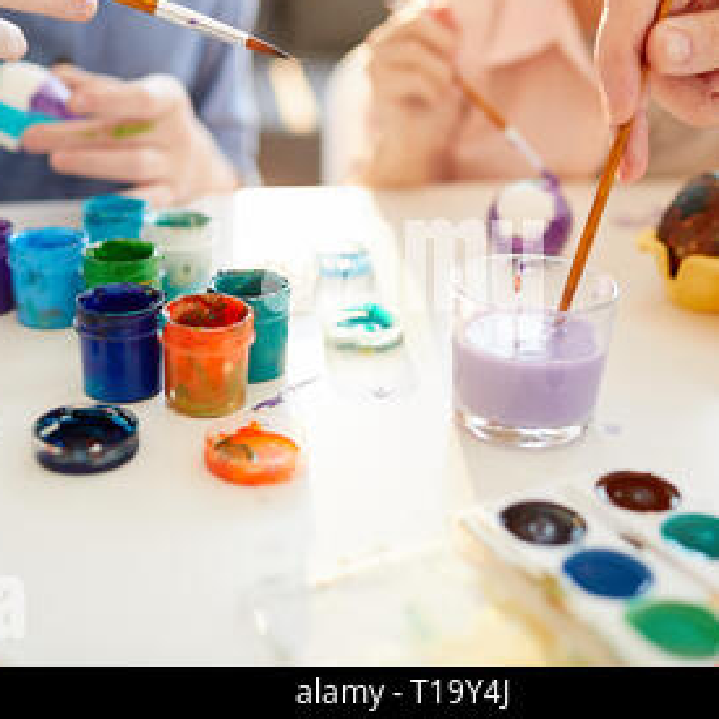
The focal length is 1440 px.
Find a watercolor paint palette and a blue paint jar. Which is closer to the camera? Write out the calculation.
Watercolor paint palette: at (670, 576), depth ~ 42.5 cm
Blue paint jar: at (121, 341), depth ~ 50.4 cm
Compare the depths: 42.5 < 50.4
Answer: watercolor paint palette
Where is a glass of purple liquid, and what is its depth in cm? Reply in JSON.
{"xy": [529, 349], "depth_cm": 50.1}
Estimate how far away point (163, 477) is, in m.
0.47
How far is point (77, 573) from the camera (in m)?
0.43
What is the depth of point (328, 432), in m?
0.50
